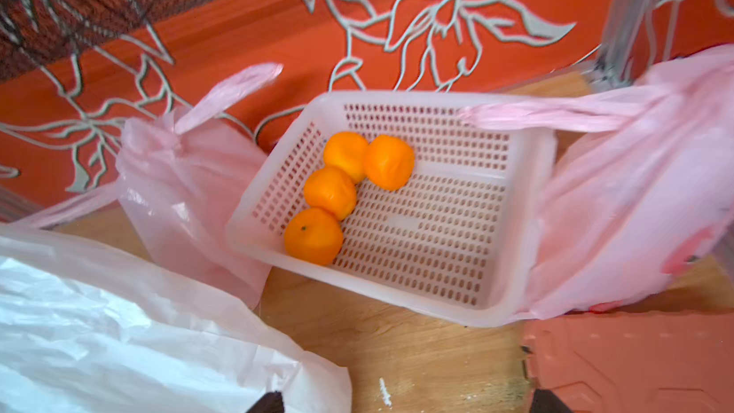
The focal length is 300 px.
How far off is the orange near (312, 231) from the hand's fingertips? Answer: 0.327 metres
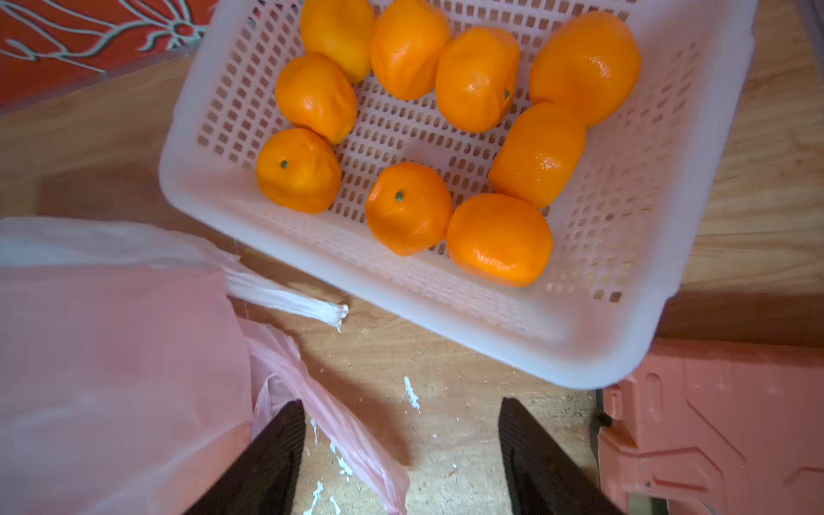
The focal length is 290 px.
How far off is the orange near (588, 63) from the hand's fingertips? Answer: 0.243 metres
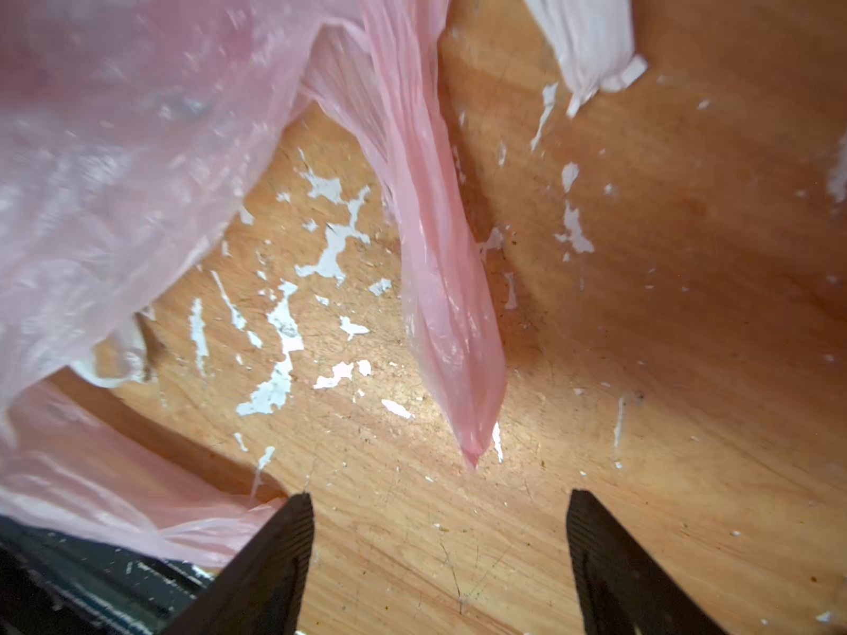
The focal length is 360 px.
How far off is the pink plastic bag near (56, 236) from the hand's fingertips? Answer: 0.206 metres
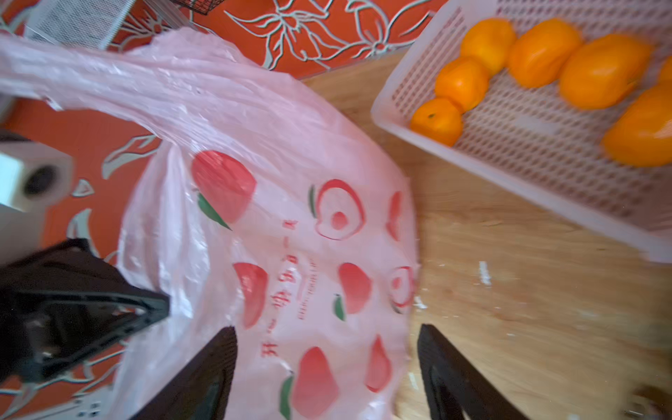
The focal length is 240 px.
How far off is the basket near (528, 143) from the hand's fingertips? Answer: 0.380 metres
